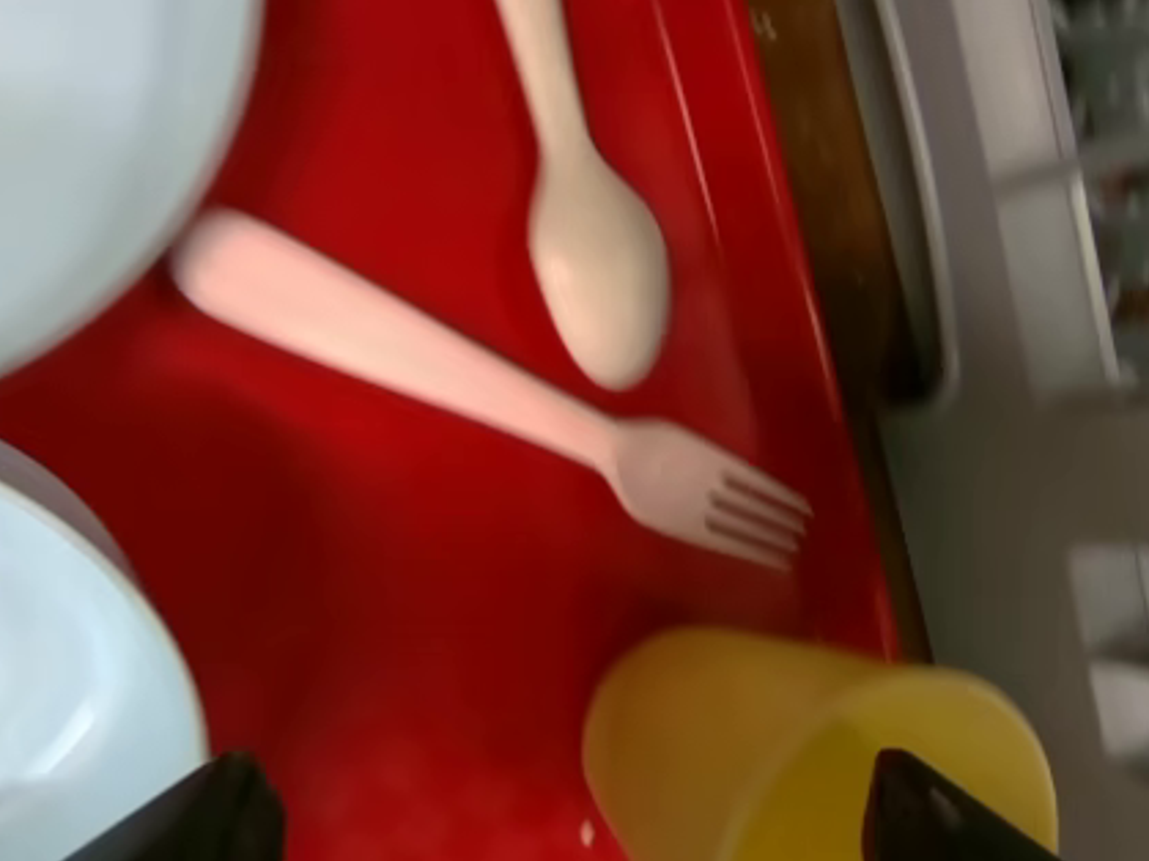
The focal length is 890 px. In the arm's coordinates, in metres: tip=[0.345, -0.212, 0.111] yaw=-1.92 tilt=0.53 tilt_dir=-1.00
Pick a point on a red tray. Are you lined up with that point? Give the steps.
Red tray: pixel (404, 577)
Spot straight below the gripper: (400, 606)
Gap right in the image ~ 0.001 m
Gap up in the image ~ 0.007 m
Image right, in the arm's axes = (cos(yaw), sin(yaw)) = (cos(-1.92), sin(-1.92)) = (-0.342, -0.940)
Image up, in the arm's axes = (-sin(yaw), cos(yaw)) = (0.940, -0.342)
Move = gap right * image right + gap up * image up = 0.001 * (-0.342, -0.940) + 0.007 * (0.940, -0.342) = (0.006, -0.003) m
Goal = tip + move = (0.345, -0.212) + (0.006, -0.003) = (0.351, -0.215) m
Length of the move = sqrt(0.006**2 + (-0.003)**2) = 0.007 m
Lined up (within 0.02 m)? 0.007 < 0.02, so yes
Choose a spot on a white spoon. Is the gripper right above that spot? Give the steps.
White spoon: pixel (601, 259)
Spot straight below the gripper: (400, 606)
Gap right in the image ~ 0.045 m
Gap up in the image ~ 0.081 m
Image right, in the arm's axes = (cos(yaw), sin(yaw)) = (cos(-1.92), sin(-1.92)) = (-0.342, -0.940)
Image up, in the arm's axes = (-sin(yaw), cos(yaw)) = (0.940, -0.342)
Move = gap right * image right + gap up * image up = 0.045 * (-0.342, -0.940) + 0.081 * (0.940, -0.342) = (0.061, -0.070) m
Goal = tip + move = (0.345, -0.212) + (0.061, -0.070) = (0.406, -0.282) m
Length of the move = sqrt(0.061**2 + (-0.070)**2) = 0.093 m
Lined up (within 0.02 m)? 0.093 >= 0.02, so no
